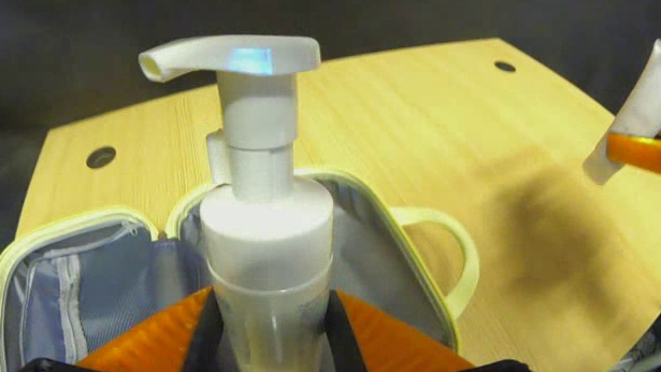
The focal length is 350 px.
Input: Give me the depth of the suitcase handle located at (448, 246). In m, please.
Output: approx. 0.379 meters
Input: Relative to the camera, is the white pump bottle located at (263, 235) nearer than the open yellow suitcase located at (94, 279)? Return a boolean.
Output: true
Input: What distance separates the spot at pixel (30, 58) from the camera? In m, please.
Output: approx. 0.365 meters
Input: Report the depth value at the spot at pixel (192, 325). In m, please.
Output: approx. 0.113 meters
